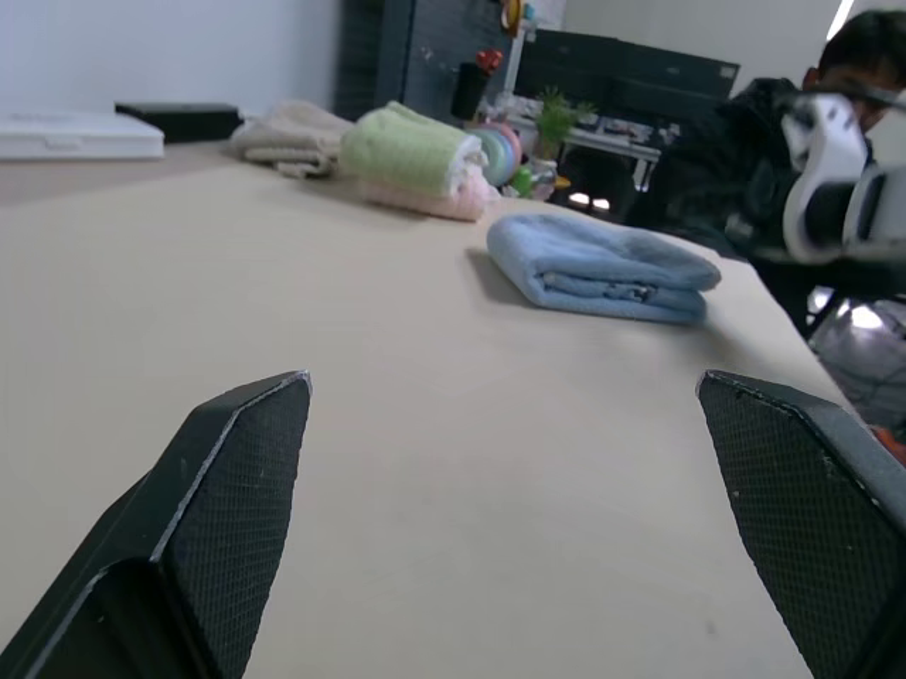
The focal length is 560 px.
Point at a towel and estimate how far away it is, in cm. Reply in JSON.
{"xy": [576, 265], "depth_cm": 40.7}
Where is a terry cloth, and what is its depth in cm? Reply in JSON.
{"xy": [401, 149], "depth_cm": 54.7}
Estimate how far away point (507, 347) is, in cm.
33.3
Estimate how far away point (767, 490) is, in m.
0.080
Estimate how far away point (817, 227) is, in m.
0.345
